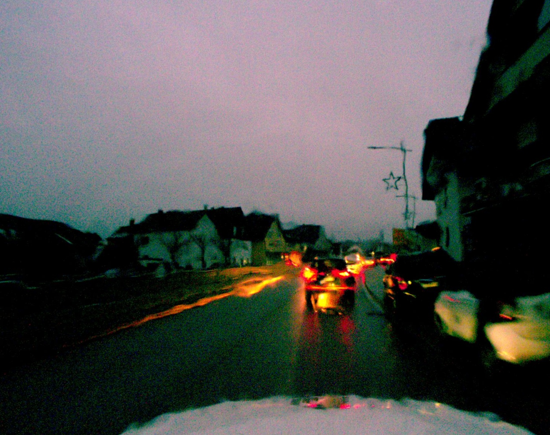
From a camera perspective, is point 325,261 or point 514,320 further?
point 325,261

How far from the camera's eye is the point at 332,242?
12.6 meters

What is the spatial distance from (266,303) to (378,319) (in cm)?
493

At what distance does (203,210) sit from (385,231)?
3388 centimetres

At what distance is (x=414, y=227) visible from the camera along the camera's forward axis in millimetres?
33918

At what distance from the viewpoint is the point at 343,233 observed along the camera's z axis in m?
12.4

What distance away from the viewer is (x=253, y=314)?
10.5 metres

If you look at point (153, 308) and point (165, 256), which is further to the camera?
point (165, 256)

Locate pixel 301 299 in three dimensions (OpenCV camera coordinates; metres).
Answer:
(0.94, 2.82, 12.47)

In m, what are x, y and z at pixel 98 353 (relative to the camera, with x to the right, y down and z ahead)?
(-2.97, 2.28, 6.33)

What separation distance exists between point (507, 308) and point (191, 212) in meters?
59.4

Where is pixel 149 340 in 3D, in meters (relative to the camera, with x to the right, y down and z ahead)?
(-2.49, 2.43, 7.36)

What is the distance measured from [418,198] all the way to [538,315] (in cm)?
3191

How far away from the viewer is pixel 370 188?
115ft

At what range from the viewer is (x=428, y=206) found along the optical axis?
33.4 m

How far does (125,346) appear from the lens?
6.76 metres

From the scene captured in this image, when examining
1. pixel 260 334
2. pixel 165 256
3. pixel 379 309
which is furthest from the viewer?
pixel 165 256

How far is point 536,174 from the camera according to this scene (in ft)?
27.4

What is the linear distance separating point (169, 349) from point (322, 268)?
23.2 ft

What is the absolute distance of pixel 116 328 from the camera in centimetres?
862

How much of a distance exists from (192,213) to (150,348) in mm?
54617

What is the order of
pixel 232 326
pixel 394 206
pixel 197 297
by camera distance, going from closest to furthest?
pixel 232 326 < pixel 197 297 < pixel 394 206

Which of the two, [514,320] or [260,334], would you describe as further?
[260,334]
